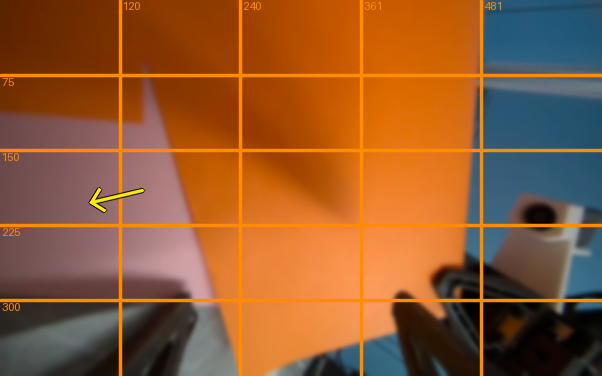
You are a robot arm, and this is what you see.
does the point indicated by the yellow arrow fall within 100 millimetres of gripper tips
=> yes
